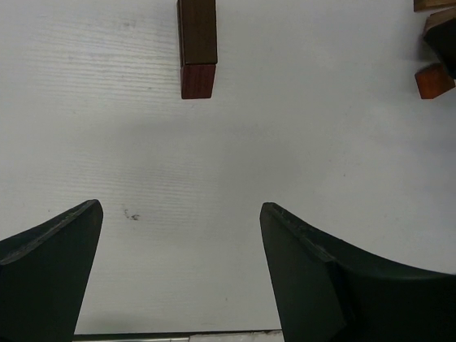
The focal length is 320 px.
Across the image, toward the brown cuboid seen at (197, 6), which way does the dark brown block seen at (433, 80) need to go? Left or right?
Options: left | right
left

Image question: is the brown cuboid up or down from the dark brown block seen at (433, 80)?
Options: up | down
up

